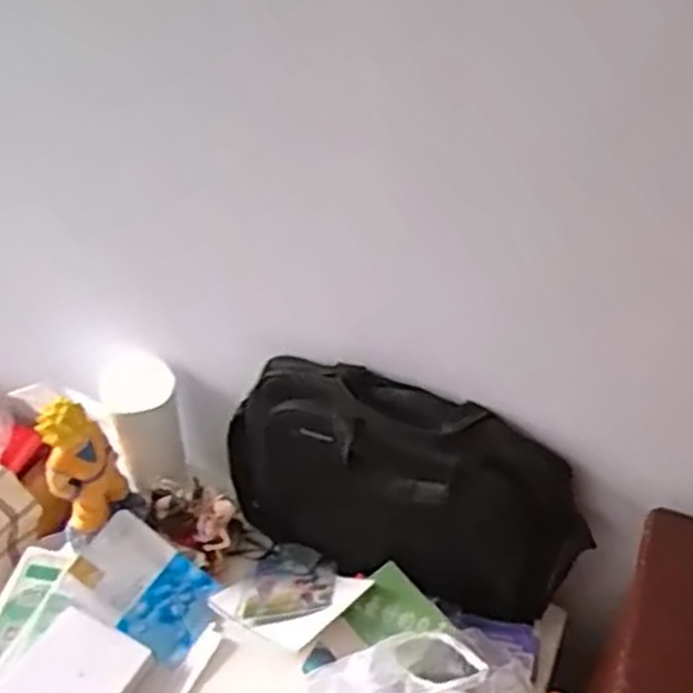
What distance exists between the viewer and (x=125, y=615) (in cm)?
99.0

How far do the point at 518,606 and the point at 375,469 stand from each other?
271 mm

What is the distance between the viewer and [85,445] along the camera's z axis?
3.134 feet

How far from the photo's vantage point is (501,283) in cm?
104.8

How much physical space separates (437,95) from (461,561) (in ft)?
1.891

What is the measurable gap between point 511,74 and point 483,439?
0.371 m

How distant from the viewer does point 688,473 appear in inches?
37.20

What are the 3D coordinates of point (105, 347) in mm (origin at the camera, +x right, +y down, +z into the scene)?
(-450, 2, 1631)

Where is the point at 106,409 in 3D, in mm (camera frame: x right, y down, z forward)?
(-275, 74, 999)

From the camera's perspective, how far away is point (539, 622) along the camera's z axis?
3.338ft

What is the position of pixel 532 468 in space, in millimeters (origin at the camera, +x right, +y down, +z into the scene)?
(205, 134, 908)

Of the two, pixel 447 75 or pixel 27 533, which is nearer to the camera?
pixel 447 75

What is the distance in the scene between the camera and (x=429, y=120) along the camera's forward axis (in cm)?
89.9

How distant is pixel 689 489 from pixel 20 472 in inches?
36.04

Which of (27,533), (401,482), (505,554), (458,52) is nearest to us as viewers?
(458,52)

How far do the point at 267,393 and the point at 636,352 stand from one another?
0.426m

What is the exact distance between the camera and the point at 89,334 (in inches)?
62.59

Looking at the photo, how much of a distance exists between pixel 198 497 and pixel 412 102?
0.561 m

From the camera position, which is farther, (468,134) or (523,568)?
(523,568)

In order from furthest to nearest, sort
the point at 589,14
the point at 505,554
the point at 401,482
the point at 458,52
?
the point at 505,554 > the point at 401,482 > the point at 458,52 > the point at 589,14

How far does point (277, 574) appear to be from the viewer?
1.030 meters

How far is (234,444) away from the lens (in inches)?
40.43

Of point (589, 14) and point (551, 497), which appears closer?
point (589, 14)
